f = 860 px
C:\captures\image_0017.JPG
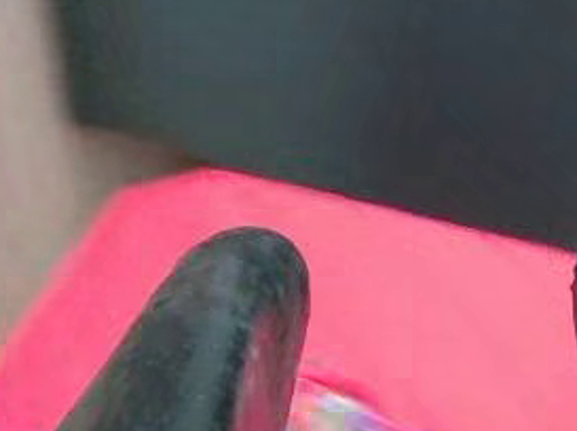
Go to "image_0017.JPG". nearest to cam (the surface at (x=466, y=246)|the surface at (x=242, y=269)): the surface at (x=242, y=269)
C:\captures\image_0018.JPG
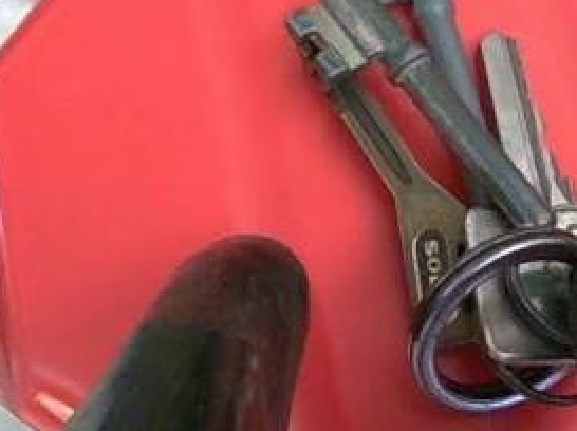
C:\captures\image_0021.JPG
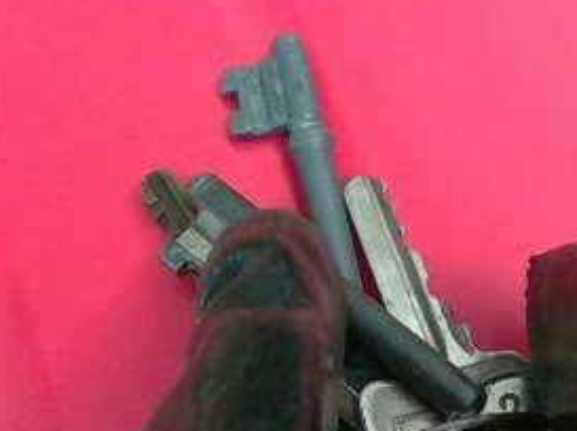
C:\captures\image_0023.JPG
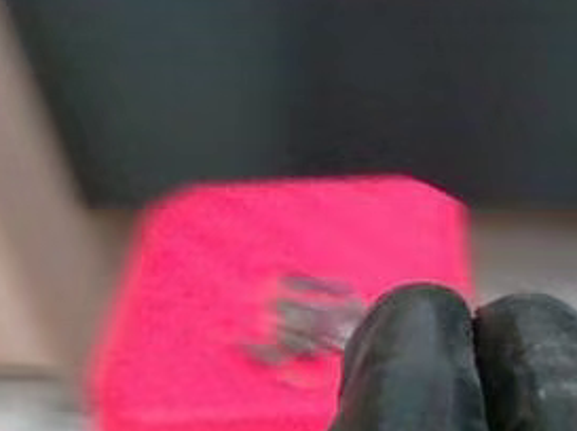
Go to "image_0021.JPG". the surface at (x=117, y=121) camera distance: 13.0 cm
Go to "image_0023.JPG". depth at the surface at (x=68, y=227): 111.7 cm
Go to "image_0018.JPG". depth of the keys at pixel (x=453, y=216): 11.2 cm
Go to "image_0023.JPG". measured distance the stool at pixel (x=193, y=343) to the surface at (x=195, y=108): 45.7 cm
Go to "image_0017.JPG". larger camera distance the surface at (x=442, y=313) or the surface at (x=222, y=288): the surface at (x=442, y=313)
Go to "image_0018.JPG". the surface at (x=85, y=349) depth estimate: 11.1 cm
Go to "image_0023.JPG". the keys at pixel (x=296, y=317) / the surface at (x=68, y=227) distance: 57.7 cm
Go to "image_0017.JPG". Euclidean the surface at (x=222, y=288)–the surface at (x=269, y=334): 0.6 cm
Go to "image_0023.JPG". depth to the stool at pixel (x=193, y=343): 62.2 cm
